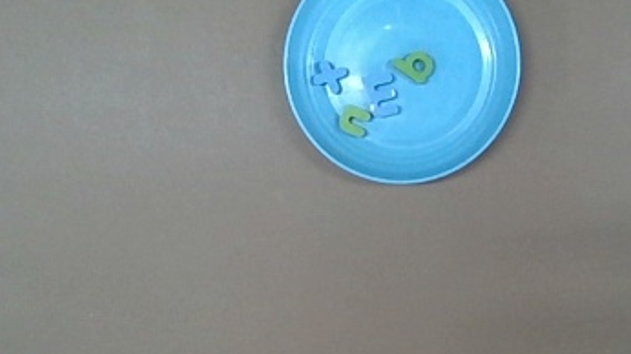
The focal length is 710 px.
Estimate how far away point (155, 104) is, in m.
0.625
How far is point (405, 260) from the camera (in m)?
0.637
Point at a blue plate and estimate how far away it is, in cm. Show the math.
Location: (400, 46)
Opposite edges: (285, 63), (518, 63)
Apparent size = 518 - 285 = 233 px
Real size ≈ 19.8 cm
Distance from the camera = focal length × real size / apparent size = 710 × 19.8 / 233 = 60.3 cm
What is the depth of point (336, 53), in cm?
61.3
